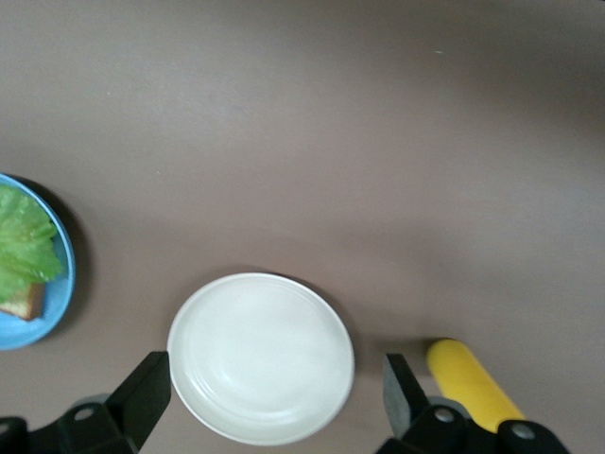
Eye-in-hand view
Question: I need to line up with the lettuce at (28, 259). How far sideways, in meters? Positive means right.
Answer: -0.272

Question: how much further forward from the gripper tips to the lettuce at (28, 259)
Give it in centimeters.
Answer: 21.4

